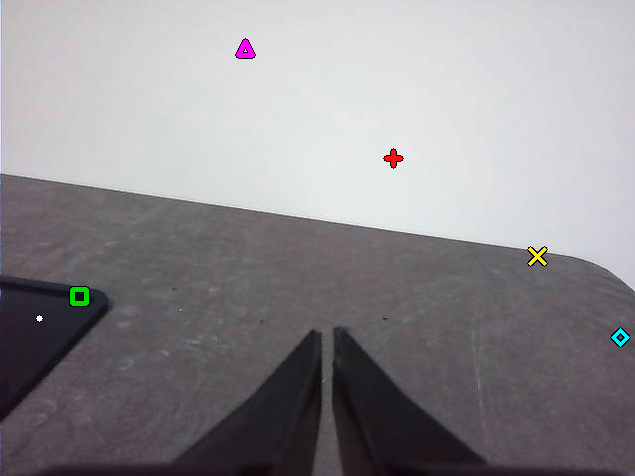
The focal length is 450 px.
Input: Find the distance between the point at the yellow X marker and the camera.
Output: about 73.3 centimetres
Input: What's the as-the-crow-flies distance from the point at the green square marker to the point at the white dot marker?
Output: about 4.2 centimetres
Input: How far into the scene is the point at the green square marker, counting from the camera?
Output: about 42.7 centimetres
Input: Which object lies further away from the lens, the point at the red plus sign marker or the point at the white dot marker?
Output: the point at the red plus sign marker
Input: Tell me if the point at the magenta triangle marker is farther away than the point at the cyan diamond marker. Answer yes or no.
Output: yes
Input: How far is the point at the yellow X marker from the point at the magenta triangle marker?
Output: about 55.8 centimetres
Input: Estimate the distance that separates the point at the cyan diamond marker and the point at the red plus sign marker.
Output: about 37.9 centimetres
